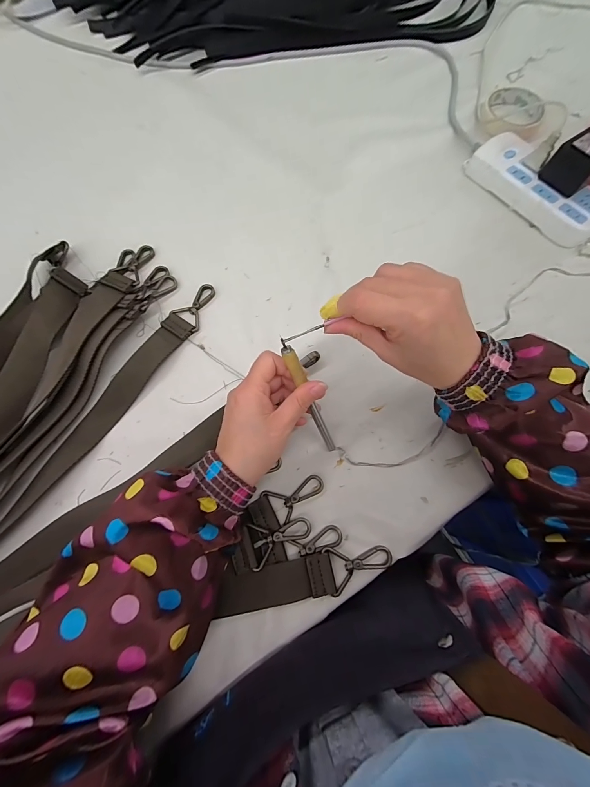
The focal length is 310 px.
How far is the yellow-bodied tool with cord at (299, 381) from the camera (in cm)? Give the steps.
Opposite edges: (281, 338), (335, 449)
Physical size ≈ 11.5 cm
Size in pixels = √((335 - 281)² + (449 - 338)²) = 123 px
Distance = focal length · physical size / size in pixels = 310 · 11.5 / 123 = 29.0 cm
